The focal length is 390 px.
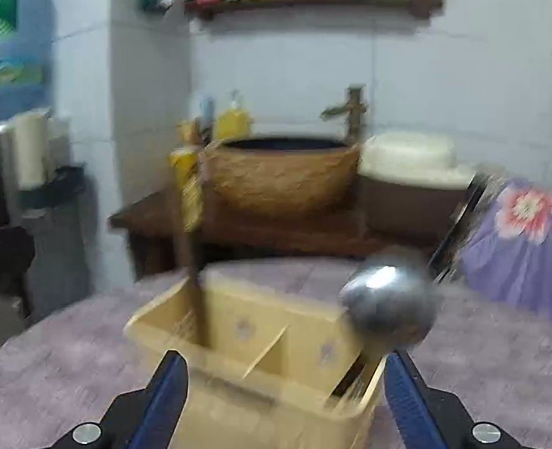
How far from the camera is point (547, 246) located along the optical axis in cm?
60.3

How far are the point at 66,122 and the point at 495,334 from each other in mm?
1075

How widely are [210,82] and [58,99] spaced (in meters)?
0.50

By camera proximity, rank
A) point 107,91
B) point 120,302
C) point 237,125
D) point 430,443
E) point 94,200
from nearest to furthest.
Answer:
point 430,443 < point 120,302 < point 107,91 < point 94,200 < point 237,125

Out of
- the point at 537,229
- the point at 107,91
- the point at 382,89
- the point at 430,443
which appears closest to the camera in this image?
the point at 430,443

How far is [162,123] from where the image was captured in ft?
3.65

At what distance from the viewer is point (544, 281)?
60.2 centimetres

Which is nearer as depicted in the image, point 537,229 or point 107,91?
point 537,229

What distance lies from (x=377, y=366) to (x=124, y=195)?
3.033 ft

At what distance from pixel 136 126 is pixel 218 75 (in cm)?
35.6

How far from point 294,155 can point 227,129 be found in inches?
17.85

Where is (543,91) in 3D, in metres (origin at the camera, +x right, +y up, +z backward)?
(0.792, 0.417, -0.921)

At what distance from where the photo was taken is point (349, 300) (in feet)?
0.60

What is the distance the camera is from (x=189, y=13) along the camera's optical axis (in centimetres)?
113.9

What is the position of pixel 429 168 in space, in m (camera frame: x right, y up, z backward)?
(0.271, 0.102, -0.651)

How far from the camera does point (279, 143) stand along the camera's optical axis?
1.10 meters

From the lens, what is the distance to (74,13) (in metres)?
0.82

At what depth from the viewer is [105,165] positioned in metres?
0.95

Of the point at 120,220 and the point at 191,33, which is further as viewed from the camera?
the point at 191,33

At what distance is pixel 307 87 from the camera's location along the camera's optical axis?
3.733ft

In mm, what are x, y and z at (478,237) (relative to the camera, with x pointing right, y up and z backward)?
(392, -19, -688)

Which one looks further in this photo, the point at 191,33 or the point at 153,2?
the point at 191,33

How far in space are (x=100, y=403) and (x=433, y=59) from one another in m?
1.13
